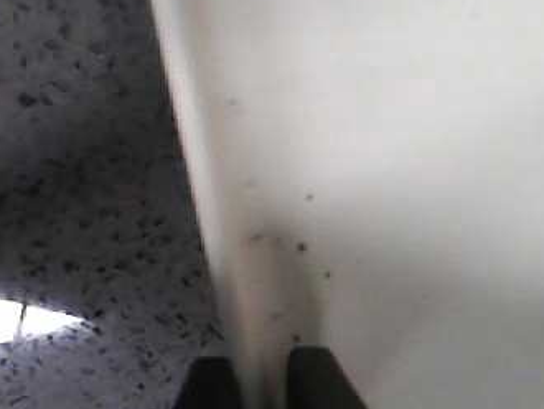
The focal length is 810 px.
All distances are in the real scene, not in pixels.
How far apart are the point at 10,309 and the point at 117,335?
0.02 m

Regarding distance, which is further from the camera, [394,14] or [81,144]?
[81,144]

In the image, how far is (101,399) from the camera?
0.532ft

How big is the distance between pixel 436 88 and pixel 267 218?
0.03 metres

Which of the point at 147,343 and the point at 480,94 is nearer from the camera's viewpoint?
the point at 480,94

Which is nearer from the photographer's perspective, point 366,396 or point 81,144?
point 366,396

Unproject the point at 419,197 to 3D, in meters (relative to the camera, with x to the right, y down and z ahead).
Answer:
(0.023, -0.001, 0.127)

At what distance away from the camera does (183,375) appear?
16.3cm

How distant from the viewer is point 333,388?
10.3 centimetres

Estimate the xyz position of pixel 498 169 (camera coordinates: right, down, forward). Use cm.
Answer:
(3.6, -0.6, 12.9)

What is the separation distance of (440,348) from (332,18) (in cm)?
5.5

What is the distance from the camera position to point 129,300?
0.522ft

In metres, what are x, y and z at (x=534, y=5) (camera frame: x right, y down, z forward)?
(0.041, -0.031, 0.129)

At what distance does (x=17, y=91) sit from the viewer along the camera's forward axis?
0.15 meters

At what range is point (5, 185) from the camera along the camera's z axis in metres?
0.15

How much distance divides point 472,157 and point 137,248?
0.07 m

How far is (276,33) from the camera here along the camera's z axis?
0.411 feet

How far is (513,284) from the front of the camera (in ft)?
0.43

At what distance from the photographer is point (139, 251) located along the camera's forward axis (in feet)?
0.52

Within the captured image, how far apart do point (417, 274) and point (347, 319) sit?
0.01 metres

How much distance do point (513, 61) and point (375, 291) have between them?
42 millimetres
